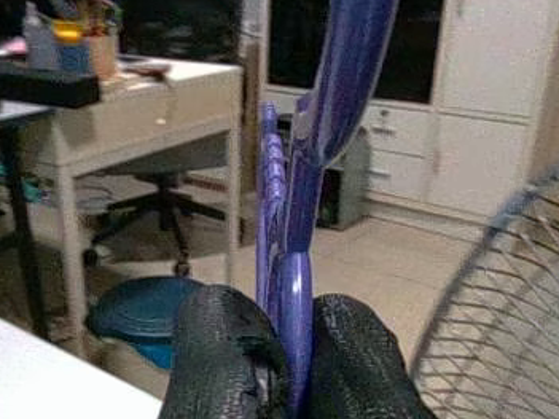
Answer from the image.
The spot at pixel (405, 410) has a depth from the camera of 69mm.
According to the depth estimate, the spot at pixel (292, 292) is 81mm from the camera.
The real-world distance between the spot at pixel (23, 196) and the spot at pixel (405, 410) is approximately 1085mm.
